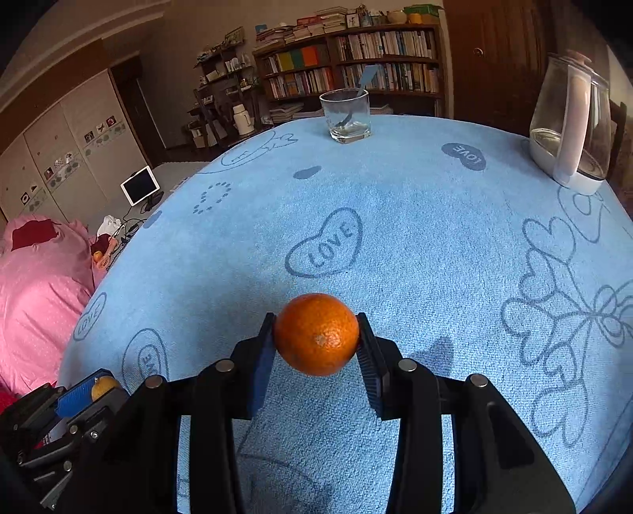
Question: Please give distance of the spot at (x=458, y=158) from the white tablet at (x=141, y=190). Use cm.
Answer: roughly 154.9 centimetres

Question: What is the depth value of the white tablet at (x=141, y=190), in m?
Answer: roughly 1.153 metres

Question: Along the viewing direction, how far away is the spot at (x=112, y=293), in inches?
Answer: roughly 8.6 inches

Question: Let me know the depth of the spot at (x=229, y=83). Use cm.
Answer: roughly 165.2 centimetres

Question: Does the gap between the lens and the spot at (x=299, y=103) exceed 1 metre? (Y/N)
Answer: Y

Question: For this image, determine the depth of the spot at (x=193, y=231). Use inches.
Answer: roughly 10.1 inches

